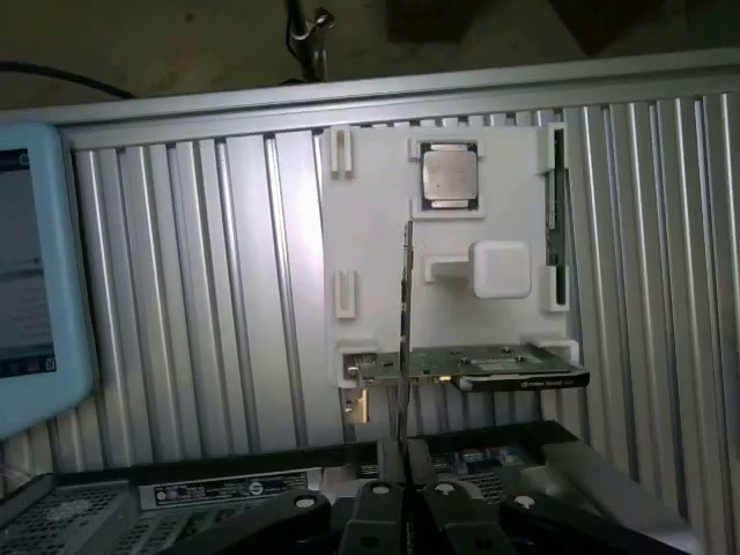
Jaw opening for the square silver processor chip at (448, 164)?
4.2 centimeters
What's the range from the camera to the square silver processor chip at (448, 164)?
35.1 centimeters
